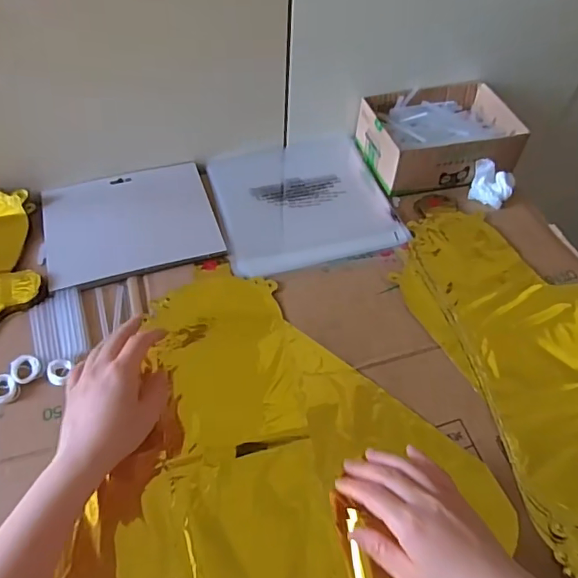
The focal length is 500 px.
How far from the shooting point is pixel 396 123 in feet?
2.187

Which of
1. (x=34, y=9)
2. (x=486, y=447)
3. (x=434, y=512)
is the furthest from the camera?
(x=34, y=9)

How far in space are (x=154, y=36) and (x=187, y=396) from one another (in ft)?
1.448

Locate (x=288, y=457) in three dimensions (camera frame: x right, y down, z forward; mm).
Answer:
(0, 149, 445)

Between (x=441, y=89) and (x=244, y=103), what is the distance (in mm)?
275

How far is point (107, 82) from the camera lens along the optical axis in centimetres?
61.8

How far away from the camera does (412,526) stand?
35.2 centimetres

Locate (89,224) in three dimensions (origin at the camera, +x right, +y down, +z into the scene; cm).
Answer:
(-23.8, -7.6, 60.0)

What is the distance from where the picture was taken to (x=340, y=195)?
64.9 cm

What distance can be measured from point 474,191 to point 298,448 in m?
0.411

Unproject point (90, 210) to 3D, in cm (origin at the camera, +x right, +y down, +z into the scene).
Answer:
(-24.2, -9.6, 61.4)

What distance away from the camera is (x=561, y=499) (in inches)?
17.31

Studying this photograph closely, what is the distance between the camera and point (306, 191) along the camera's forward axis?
65.5 cm

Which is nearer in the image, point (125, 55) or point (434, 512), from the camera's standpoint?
point (434, 512)

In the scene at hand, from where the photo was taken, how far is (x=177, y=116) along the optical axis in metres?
0.670

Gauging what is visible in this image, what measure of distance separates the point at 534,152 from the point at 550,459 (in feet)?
3.845

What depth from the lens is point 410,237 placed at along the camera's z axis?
1.991ft

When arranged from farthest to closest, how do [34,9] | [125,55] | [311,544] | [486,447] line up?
[125,55], [34,9], [486,447], [311,544]

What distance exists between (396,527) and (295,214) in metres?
0.382

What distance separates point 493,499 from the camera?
0.435 meters

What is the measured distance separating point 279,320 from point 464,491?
0.237m

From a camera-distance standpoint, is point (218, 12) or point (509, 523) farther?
point (218, 12)

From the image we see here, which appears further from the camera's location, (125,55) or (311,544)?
(125,55)
